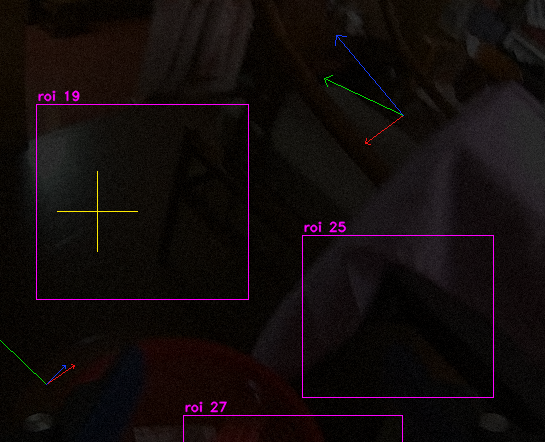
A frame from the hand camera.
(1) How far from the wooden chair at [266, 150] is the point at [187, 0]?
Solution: 52.4 inches
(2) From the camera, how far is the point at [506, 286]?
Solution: 8.9 inches
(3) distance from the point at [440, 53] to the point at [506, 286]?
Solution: 66.0 inches
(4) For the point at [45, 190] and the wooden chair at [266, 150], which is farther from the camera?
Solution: the point at [45, 190]
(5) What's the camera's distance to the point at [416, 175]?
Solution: 9.3 inches
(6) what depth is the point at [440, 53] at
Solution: 60.3 inches
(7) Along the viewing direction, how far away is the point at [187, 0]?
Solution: 60.0 inches
